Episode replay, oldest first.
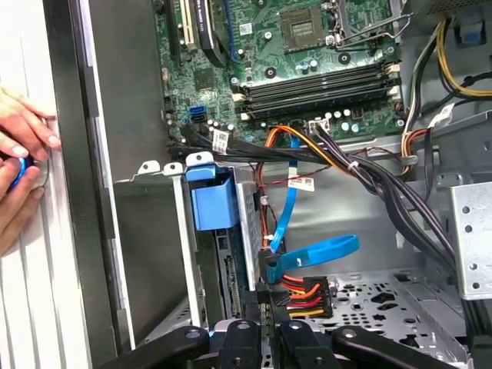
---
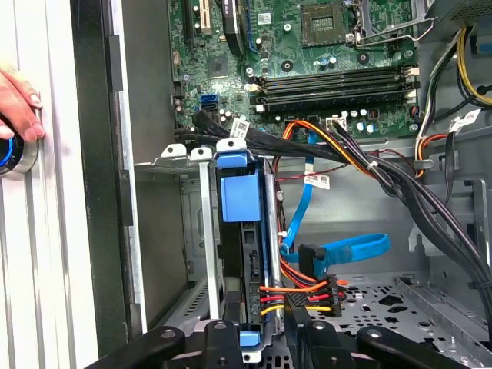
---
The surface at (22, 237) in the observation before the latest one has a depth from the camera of 40.2 cm.
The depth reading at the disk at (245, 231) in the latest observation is 18.1 cm.
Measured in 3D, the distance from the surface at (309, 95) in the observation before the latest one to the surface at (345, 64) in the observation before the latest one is 4.8 cm.
